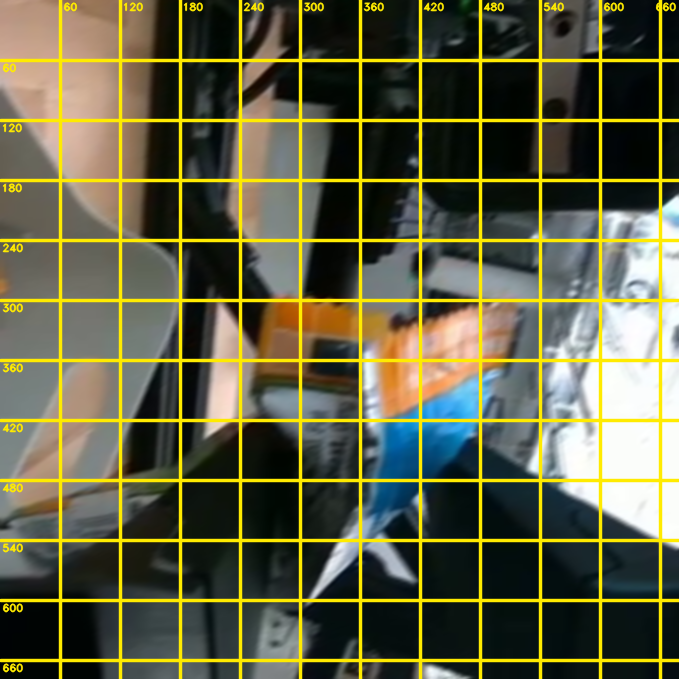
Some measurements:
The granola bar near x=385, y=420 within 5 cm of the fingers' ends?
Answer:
yes
